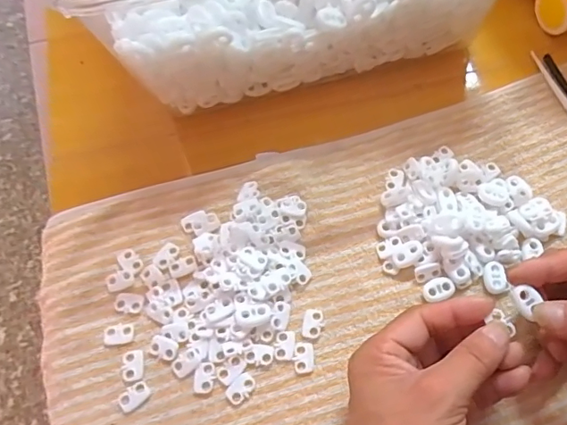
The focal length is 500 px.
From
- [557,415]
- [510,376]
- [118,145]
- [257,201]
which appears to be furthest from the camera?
[118,145]

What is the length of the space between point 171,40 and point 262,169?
106mm

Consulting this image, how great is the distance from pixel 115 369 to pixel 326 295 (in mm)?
139

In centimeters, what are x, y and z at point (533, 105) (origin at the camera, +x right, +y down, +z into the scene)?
(20.1, -8.6, 37.4)

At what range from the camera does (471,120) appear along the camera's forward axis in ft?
1.237

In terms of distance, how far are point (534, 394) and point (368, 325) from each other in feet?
0.373

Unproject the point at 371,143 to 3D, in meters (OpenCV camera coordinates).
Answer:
(0.068, -0.054, 0.381)

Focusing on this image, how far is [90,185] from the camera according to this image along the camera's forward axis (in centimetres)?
41.8

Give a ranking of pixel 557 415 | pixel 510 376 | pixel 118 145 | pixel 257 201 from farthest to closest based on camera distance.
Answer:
pixel 118 145 > pixel 257 201 > pixel 557 415 > pixel 510 376

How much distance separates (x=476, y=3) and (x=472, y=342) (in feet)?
0.793

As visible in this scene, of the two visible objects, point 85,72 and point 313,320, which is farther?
point 85,72

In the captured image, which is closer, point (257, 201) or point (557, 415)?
point (557, 415)

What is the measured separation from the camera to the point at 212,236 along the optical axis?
35.8 centimetres

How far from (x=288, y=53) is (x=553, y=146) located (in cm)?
21.2

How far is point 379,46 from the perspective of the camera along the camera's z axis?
36.8 centimetres

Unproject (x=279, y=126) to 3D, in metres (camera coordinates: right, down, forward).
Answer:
(-0.001, -0.074, 0.439)

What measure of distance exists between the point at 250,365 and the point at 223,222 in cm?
9.9

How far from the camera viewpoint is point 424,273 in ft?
1.083

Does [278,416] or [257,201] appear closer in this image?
[278,416]

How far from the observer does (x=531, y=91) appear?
0.380 metres

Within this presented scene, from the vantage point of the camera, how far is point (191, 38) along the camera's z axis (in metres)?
0.321

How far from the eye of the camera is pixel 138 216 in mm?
378

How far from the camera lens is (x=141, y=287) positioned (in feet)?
1.164
